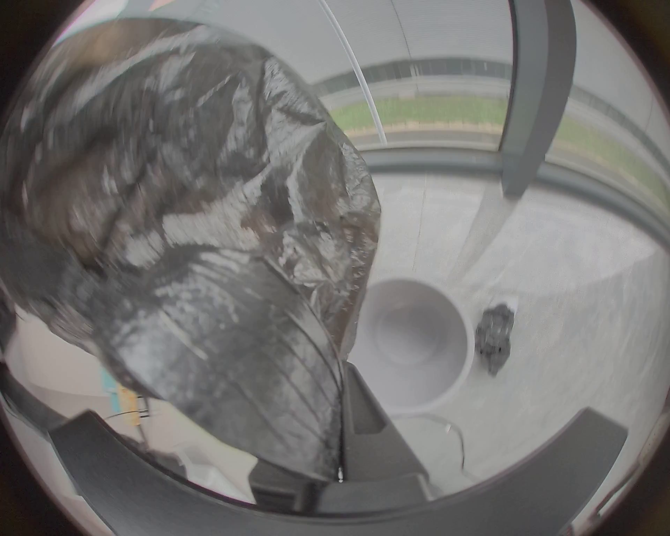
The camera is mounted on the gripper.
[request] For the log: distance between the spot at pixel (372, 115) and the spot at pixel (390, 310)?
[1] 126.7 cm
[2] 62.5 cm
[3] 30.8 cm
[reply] 2
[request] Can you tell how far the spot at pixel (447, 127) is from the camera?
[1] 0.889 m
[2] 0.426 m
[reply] 2
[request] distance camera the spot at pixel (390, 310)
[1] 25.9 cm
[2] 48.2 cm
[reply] 2
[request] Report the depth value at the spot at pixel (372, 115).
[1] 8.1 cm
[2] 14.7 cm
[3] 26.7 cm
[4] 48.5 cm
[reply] 4
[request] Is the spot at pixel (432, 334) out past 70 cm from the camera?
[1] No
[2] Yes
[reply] 1
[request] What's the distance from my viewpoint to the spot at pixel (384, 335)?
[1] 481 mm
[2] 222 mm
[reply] 1
